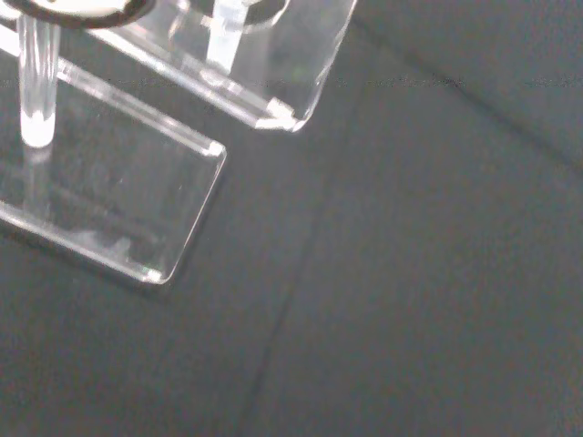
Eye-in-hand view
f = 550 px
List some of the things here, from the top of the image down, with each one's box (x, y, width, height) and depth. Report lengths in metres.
- clear acrylic rack: [90, 0, 267, 131]; 0.165 m
- clear plastic tube: [17, 14, 43, 133]; 0.227 m
- clear acrylic rack: [0, 16, 226, 268]; 0.324 m

